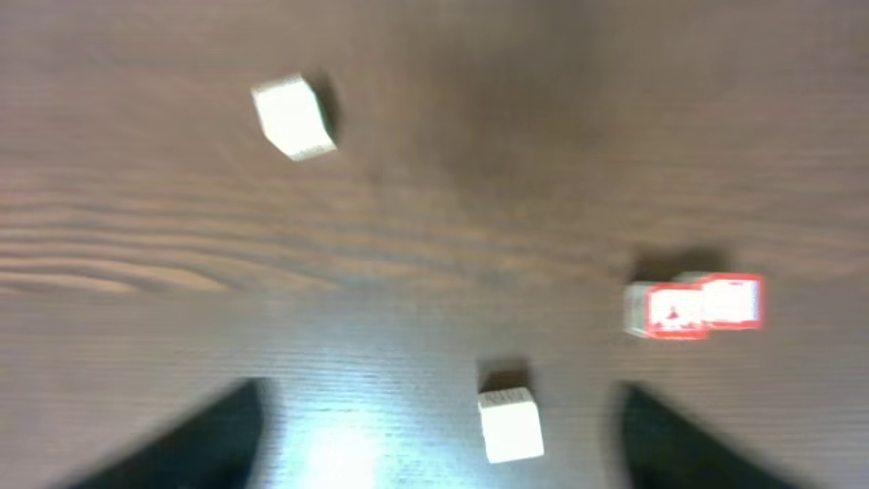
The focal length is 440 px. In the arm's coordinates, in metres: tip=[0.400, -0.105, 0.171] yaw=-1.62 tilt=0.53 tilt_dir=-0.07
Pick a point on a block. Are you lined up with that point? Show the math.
Block: at (508, 406)
Where the gripper would land: (432, 319)
Gap right in the image ≈ 0.042 m
Gap up in the image ≈ -0.046 m
Image right, in the arm's axes = (cos(yaw), sin(yaw)) = (cos(-1.62), sin(-1.62)) = (-0.049, -0.999)
Image up, in the arm's axes = (-sin(yaw), cos(yaw)) = (0.999, -0.049)
Move = gap right × image right + gap up × image up = 0.042 × (-0.049, -0.999) + (-0.046) × (0.999, -0.049) = (-0.048, -0.040) m
New position = tip + move = (0.400, -0.105) + (-0.048, -0.040) = (0.352, -0.145) m
Length of the move = √((-0.048)² + (-0.040)²) = 0.062 m
Lined up (within 0.02 m)? 0.062 ≥ 0.02, so no
